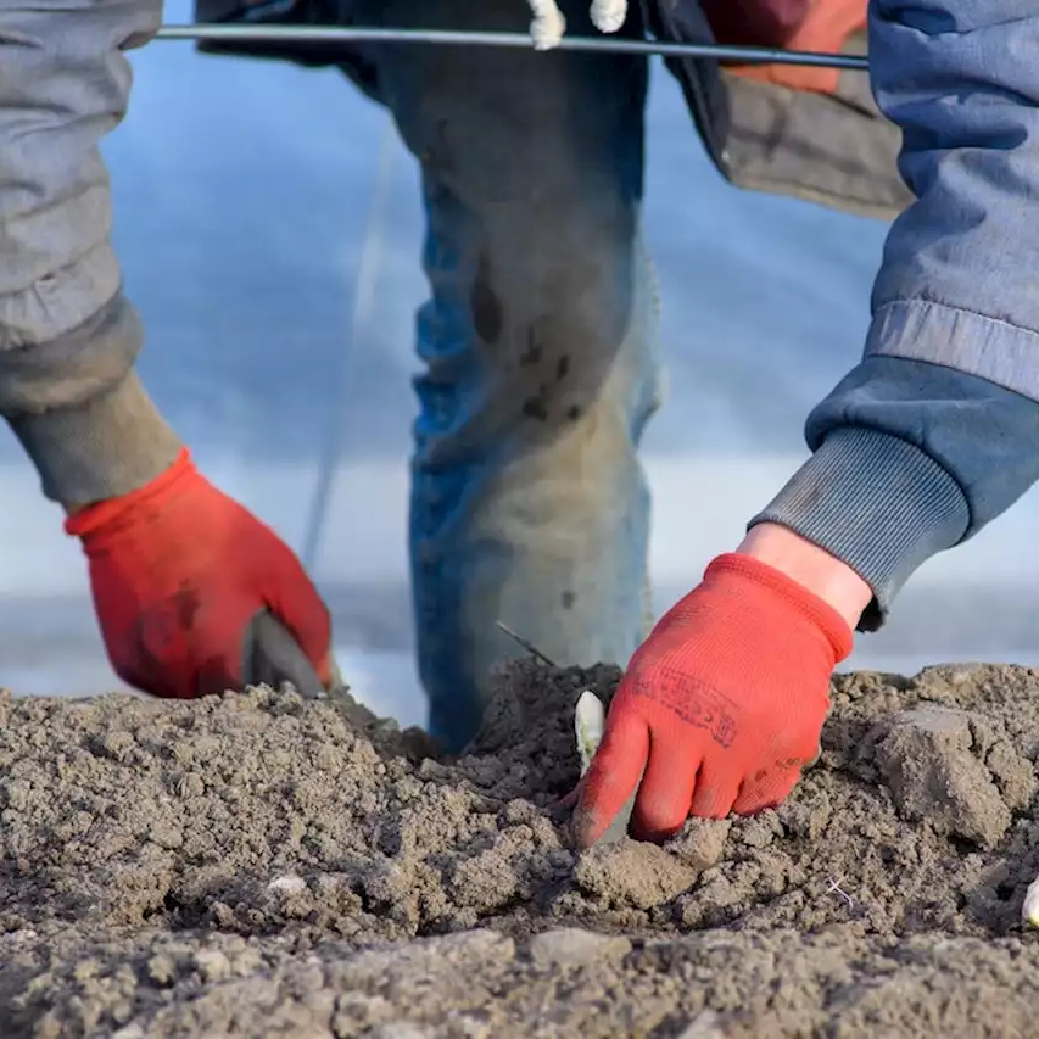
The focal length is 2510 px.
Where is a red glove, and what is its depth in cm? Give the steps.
Location: (718, 704)
Opposite edges: (587, 844), (808, 592)
Span in the image = sqrt((808 - 587)**2 + (844 - 592)**2) = 335 px
Real span ~ 17.3 cm
Depth = focal length * real span / span in the image = 2510 * 17.3 / 335 = 129.6 cm
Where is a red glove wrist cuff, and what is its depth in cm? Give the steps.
Location: (785, 593)
Opposite edges: (719, 556), (852, 637)
Span in the image = sqrt((852 - 719)**2 + (637 - 556)**2) = 156 px
Real span ~ 8.2 cm
Depth = focal length * real span / span in the image = 2510 * 8.2 / 156 = 131.9 cm
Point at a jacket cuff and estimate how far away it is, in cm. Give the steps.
Location: (872, 509)
Opposite edges: (794, 474), (953, 545)
Span in the image = sqrt((953 - 794)**2 + (545 - 474)**2) = 174 px
Real span ~ 9.2 cm
Depth = focal length * real span / span in the image = 2510 * 9.2 / 174 = 132.7 cm
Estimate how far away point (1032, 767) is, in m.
1.33
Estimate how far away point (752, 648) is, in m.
1.30
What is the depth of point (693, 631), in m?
1.30
